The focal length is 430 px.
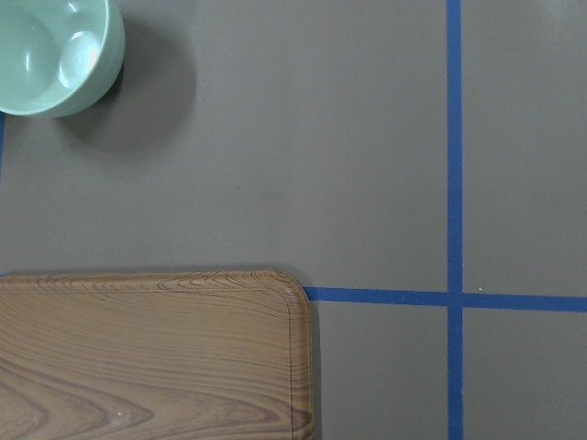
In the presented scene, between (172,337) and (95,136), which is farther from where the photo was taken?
(95,136)

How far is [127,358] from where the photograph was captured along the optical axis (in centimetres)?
33.4

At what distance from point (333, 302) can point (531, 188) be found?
162 millimetres

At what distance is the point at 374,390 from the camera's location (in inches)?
12.18

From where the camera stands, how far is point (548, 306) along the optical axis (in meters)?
0.291

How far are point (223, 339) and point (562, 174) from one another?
27.0 cm

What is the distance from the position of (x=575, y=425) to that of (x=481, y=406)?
0.194 ft

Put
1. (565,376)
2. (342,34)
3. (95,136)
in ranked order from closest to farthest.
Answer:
(565,376)
(342,34)
(95,136)

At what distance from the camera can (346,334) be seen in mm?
317

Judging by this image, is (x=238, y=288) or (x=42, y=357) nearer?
(x=238, y=288)

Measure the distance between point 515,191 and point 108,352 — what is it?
331 mm

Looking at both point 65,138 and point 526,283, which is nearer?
point 526,283

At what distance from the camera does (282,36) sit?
348 millimetres

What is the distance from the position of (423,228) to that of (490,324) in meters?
0.081

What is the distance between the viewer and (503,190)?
11.92 inches

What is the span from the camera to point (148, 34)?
37.3cm

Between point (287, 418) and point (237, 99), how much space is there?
0.250m

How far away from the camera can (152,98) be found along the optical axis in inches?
14.46

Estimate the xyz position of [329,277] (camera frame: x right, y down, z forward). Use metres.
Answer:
(0.027, 0.042, 0.323)

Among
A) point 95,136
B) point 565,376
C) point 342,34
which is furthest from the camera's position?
point 95,136

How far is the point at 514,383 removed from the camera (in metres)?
0.291

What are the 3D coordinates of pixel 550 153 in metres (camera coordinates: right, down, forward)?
(0.180, -0.048, 0.298)

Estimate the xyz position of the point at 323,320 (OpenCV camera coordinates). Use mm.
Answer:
(22, 74, 321)
